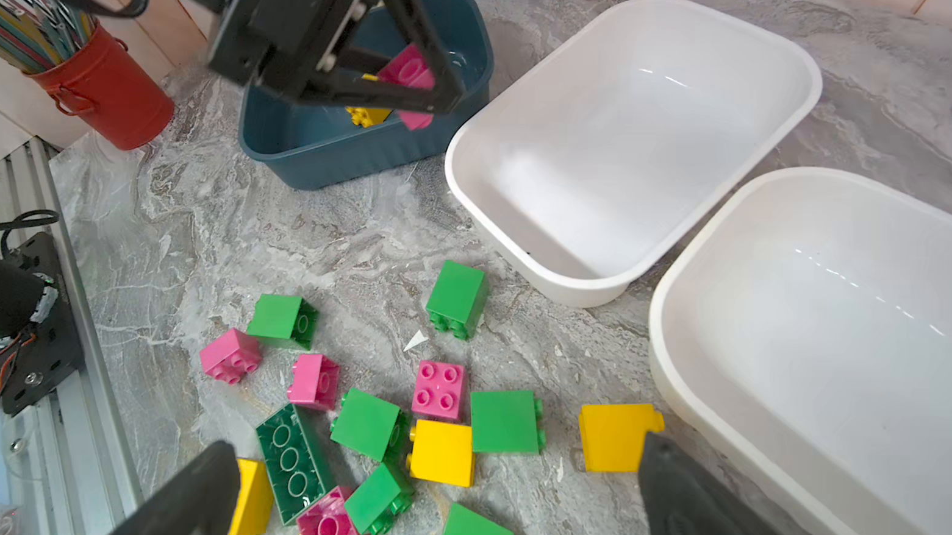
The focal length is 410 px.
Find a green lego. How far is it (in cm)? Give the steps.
Location: (458, 295)
Edge pixels: (432, 291), (482, 309)
Span in pixels = sqrt((482 - 432)^2 + (309 - 291)^2) = 53 px
True span: about 3.7 cm
Distance from the camera = focal length * true span / span in pixels = 410 * 3.7 / 53 = 28.6 cm
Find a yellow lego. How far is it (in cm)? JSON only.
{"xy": [613, 427], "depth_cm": 22.8}
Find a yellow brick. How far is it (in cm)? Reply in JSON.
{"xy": [255, 496], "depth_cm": 26.4}
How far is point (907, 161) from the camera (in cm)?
29.1
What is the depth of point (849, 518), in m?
0.209
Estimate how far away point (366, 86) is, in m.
0.172
